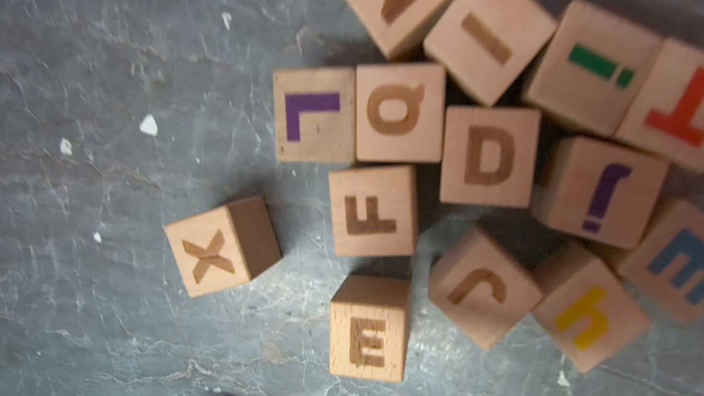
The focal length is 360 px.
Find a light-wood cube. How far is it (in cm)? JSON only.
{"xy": [494, 28], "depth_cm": 11.5}
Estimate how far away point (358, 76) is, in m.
0.124
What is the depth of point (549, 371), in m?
0.164
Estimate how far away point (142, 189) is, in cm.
17.9
